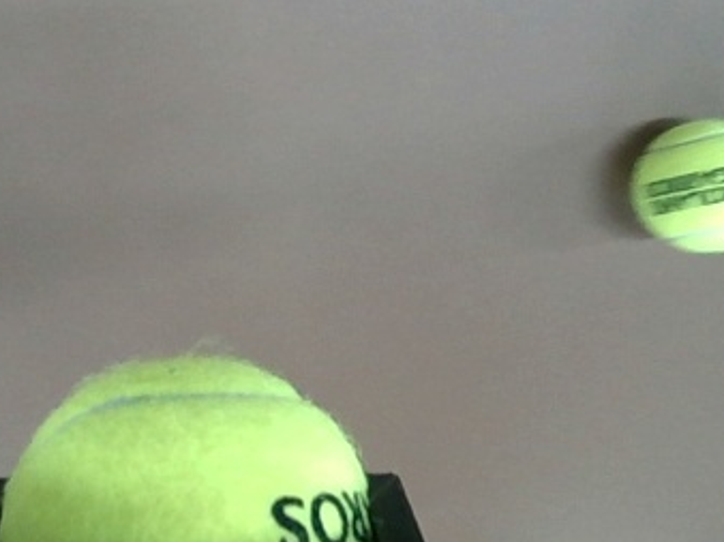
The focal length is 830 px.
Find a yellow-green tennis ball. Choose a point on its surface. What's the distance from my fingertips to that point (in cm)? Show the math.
Where the fingertips would meet: at (192, 508), depth ~ 16.4 cm
Yellow-green tennis ball: at (710, 183), depth ~ 40.3 cm
Forward = object depth - fingertip depth = 40.3 - 16.4 = 23.9 cm
Right of the fingertips ~ 23.7 cm
Down from the fingertips ~ -7.1 cm
Distance = sqrt(forward**2 + right**2 + down**2) = sqrt(23.9**2 + 23.7**2 + (-7.1)**2) = 34.4 cm
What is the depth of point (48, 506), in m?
0.126
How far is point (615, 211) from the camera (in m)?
0.461
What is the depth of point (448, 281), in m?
0.466
